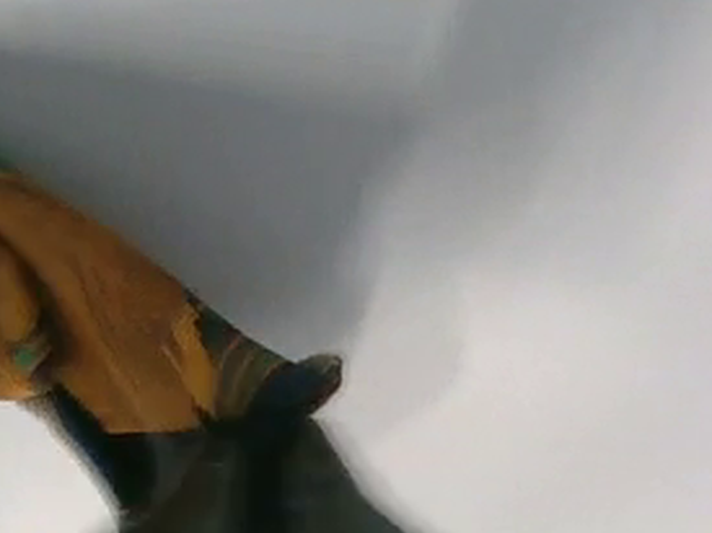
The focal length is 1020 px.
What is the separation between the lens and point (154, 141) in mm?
192

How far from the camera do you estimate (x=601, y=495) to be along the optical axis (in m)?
0.241

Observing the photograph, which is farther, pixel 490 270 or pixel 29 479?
pixel 29 479

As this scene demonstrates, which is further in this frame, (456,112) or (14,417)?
(14,417)

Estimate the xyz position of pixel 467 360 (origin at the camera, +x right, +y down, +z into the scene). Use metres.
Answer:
(0.024, 0.020, 0.220)

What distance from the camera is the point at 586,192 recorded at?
19.1 centimetres

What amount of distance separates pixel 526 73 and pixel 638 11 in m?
0.020

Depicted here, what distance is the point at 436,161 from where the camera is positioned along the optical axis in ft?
0.623

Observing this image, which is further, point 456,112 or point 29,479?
point 29,479

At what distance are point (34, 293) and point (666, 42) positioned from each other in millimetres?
115

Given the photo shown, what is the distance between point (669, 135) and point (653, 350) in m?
0.051

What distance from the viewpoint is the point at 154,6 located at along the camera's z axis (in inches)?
6.93

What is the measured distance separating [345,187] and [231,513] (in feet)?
0.326

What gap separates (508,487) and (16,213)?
135 mm

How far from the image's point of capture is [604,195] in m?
0.192

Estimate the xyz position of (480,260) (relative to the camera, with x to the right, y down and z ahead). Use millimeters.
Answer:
(24, -1, 203)

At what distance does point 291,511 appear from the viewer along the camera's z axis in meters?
0.102

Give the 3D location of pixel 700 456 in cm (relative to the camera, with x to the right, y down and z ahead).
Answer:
(7.6, 4.2, 22.9)

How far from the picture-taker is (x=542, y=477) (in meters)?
0.240

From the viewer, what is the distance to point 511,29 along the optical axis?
17.3cm

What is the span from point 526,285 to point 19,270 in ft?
0.324
